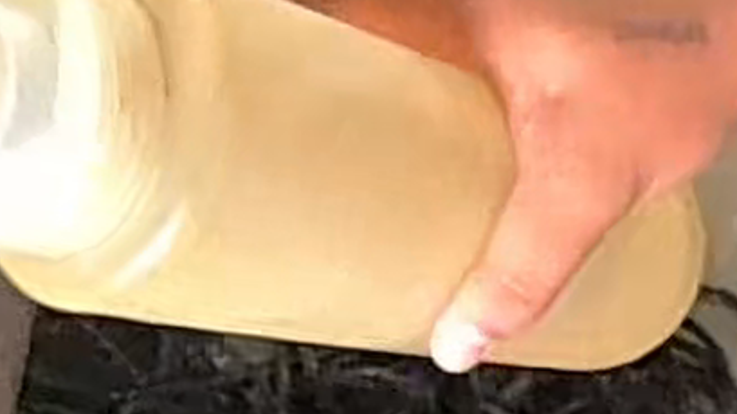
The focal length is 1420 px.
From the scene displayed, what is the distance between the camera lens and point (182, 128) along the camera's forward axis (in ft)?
0.961

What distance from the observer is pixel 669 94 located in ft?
1.182

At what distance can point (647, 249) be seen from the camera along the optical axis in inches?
17.44

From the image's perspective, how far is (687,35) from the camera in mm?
364

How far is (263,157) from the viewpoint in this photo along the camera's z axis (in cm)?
30.4

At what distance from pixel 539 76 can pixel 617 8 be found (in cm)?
2.8

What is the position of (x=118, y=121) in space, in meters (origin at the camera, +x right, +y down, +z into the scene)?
(-0.050, -0.017, 0.287)

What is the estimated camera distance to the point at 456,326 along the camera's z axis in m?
0.365

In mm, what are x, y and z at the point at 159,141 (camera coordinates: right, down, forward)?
(-43, -13, 291)

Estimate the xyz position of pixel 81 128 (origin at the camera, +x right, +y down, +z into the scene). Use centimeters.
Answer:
(-5.7, -1.6, 28.6)

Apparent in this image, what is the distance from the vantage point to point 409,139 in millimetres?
333

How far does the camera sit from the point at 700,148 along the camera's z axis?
14.35 inches

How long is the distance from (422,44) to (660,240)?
0.384ft

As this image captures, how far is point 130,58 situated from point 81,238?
3.8 cm

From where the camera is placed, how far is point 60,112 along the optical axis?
28.4 cm

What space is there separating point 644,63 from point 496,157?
0.145 feet
